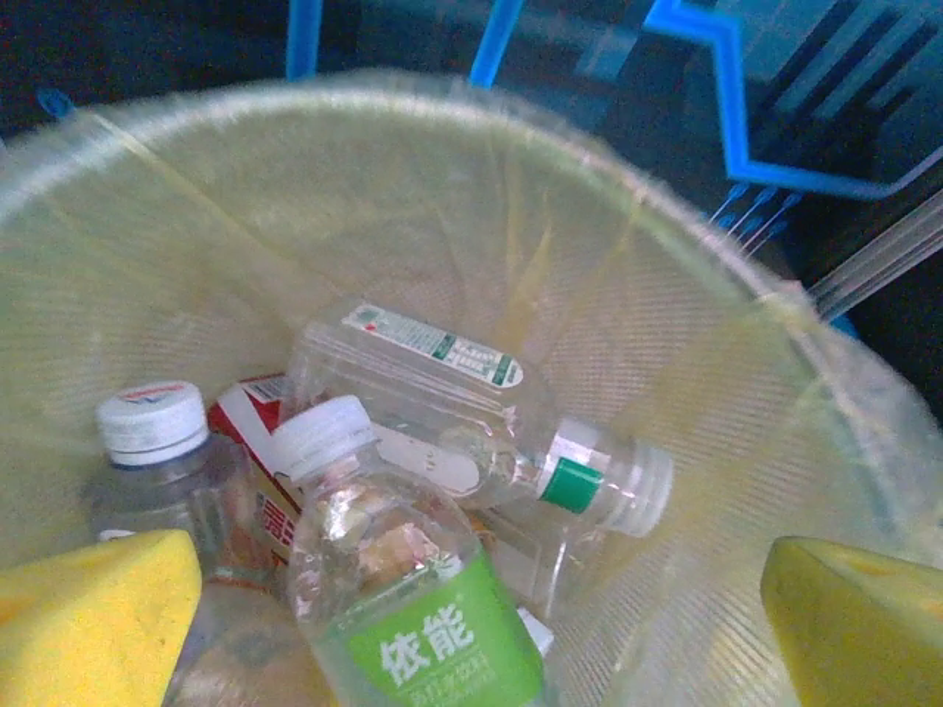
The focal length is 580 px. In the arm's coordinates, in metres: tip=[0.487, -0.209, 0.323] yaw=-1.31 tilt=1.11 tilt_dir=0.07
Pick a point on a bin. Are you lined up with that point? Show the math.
Bin: pixel (181, 229)
Where the gripper would land if lowered vertically: (375, 636)
Error right in the picture ~ -0.078 m
Error up in the picture ~ 0.107 m
Picture right, in the arm's axes = (cos(yaw), sin(yaw)) = (cos(-1.31), sin(-1.31)) = (0.258, -0.966)
Picture up, in the arm's axes = (-sin(yaw), cos(yaw)) = (0.966, 0.258)
Move = error right * picture right + error up * picture up = -0.078 * (0.258, -0.966) + 0.107 * (0.966, 0.258) = (0.083, 0.103) m
New position = tip + move = (0.487, -0.209) + (0.083, 0.103) = (0.570, -0.106) m
Length of the move = sqrt(0.083**2 + 0.103**2) = 0.132 m
Lined up (within 0.02 m)? 0.132 >= 0.02, so no
